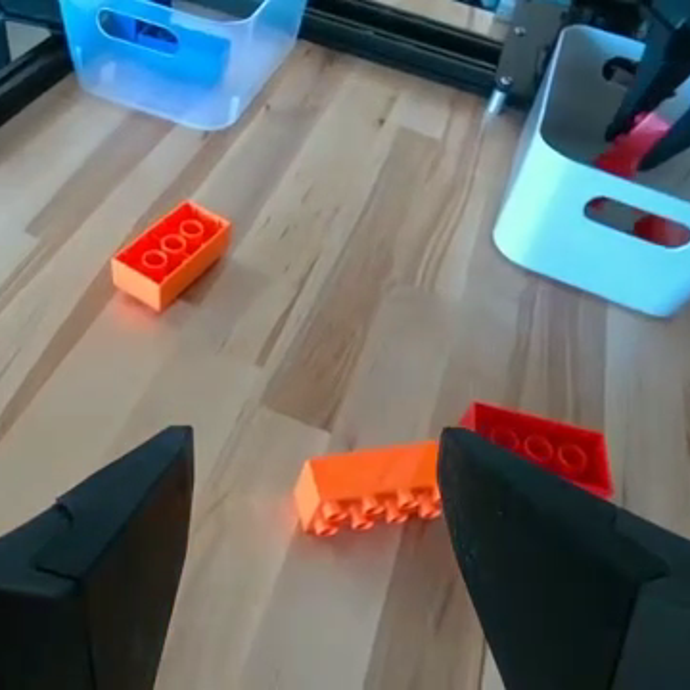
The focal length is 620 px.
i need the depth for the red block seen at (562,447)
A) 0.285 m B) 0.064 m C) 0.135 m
A
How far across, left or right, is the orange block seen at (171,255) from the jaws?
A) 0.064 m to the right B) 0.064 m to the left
B
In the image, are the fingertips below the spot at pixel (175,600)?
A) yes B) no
B
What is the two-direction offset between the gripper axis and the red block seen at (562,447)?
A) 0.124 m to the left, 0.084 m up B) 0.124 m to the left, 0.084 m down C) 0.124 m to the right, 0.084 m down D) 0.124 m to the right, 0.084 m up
C
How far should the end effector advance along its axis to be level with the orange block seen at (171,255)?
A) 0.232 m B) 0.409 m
A
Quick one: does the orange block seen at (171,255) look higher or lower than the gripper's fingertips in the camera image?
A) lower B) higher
B
